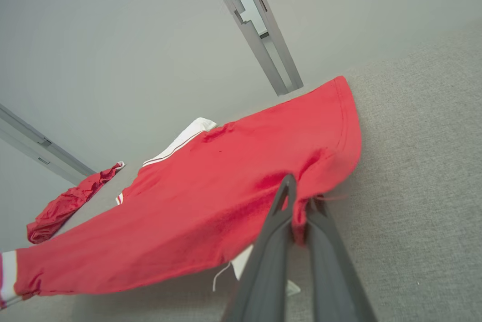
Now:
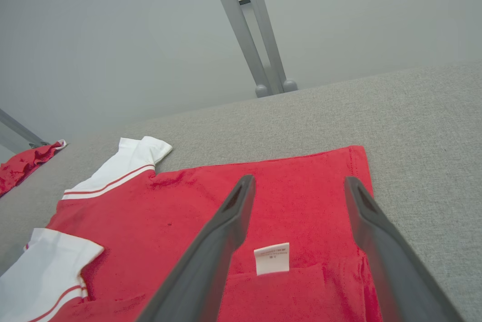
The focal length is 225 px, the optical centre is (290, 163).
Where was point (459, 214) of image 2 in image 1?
[472, 128]
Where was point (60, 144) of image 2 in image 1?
[120, 165]
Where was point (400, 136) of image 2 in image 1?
[409, 86]
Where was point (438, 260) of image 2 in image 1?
[456, 166]
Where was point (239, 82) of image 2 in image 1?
[262, 95]
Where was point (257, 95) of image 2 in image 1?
hidden
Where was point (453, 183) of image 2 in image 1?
[463, 108]
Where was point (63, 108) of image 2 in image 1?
[117, 144]
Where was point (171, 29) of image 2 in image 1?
[200, 59]
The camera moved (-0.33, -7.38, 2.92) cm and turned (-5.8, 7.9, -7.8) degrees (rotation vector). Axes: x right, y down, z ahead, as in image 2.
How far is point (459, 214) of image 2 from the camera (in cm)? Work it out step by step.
In image 1: (472, 128)
Lens distortion: small
Corrected for the turn = (472, 128) rotated by (5.8, -7.9, 7.8) degrees = (432, 130)
Shift in y = 130 - 214 = -84 px
Pixels from centre = 130 - 163 = -33 px
Depth = (focal length * move down - pixels from centre * move ahead) / shift = (225 * (-7.38) - (-33) * 2.92) / (-84) = (-1660.5 - (-96.36)) / (-84) = -1564.14 / (-84) = 18.6 cm
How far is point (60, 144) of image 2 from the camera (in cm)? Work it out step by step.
In image 1: (120, 165)
Lens distortion: too large to triangulate
Depth: about 48.0 cm
